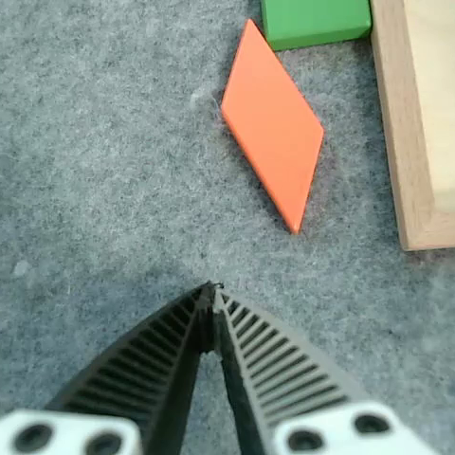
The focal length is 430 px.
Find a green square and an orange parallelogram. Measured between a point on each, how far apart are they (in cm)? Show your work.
Green square: pixel (316, 19), depth ≈ 14.2 cm
Orange parallelogram: pixel (273, 122), depth ≈ 13.6 cm
Offset in the image plane ≈ 3.8 cm
Depth offset = 14.2 − 13.6 = 0.6 cm
Total distance = √(offset in the image plane² + depth offset²) = √(3.8² + 0.6²) = 3.8 cm
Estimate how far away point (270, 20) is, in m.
0.144
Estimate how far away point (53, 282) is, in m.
0.149
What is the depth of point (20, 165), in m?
0.159
